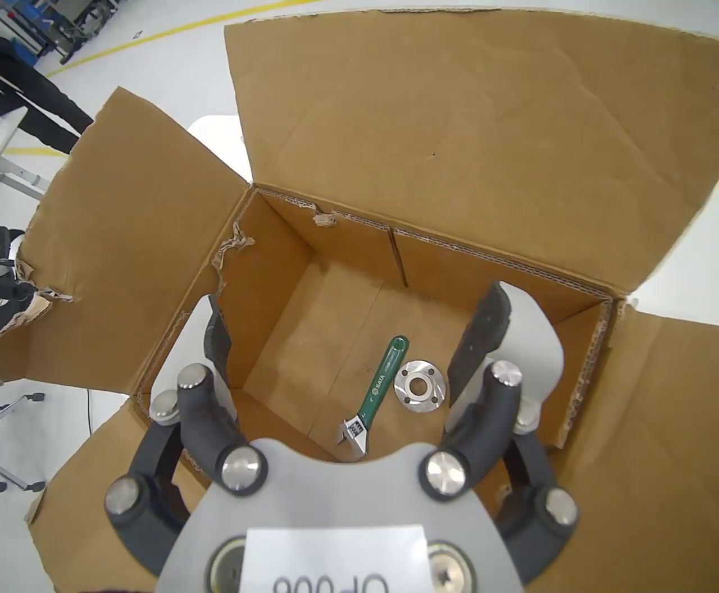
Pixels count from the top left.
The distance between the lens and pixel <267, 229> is thirty centimetres.
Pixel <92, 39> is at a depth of three hundred eighteen centimetres.
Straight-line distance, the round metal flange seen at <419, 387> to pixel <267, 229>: twenty-five centimetres.
